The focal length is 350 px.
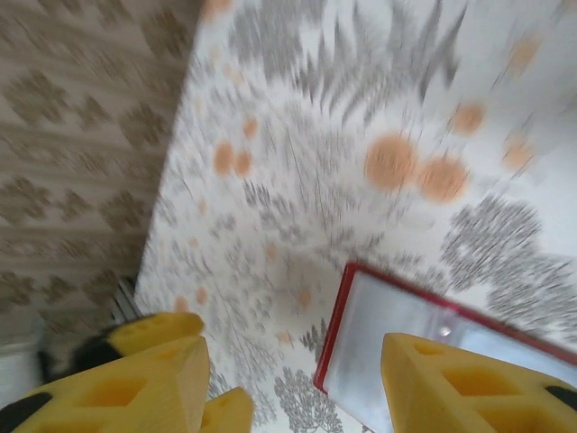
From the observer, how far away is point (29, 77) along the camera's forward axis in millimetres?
437

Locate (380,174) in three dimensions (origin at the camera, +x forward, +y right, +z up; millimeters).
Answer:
(255, 65, 30)

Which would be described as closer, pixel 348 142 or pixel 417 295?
pixel 417 295

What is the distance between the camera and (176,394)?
0.07m

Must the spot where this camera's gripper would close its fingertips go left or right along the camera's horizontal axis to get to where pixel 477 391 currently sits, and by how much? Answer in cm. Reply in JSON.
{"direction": "right", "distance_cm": 3.8}

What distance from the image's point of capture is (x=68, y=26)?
444mm

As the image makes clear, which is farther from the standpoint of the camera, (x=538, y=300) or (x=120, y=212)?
(x=120, y=212)

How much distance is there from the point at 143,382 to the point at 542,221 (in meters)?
0.20

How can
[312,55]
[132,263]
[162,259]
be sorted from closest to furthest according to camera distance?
[312,55], [162,259], [132,263]

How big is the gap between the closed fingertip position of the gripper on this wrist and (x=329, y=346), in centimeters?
19.0

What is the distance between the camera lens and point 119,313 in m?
0.60

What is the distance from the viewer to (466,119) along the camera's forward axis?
0.21m

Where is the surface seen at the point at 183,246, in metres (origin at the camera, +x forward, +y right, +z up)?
(0.458, -0.140, -0.040)

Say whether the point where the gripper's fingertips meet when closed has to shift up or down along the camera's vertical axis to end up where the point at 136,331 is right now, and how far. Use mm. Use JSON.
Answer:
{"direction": "down", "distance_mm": 47}

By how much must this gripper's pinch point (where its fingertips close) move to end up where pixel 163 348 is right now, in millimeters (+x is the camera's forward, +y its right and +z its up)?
(-10, -31, 4)

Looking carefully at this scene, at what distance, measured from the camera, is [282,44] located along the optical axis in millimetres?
347

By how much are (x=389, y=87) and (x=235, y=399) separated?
0.23 m

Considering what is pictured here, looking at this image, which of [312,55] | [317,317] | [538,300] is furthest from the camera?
[312,55]

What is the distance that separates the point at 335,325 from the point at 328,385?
46mm

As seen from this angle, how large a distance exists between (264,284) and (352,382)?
0.408 ft

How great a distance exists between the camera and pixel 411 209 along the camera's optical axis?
236 mm

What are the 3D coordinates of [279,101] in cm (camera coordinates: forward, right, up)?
(34.2, -1.1, 11.2)

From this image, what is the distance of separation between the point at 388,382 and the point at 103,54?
0.55 meters

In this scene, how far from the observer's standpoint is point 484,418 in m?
0.06

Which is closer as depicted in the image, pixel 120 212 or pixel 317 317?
pixel 317 317

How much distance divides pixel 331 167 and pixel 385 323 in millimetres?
128

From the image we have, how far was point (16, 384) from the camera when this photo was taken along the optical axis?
159mm
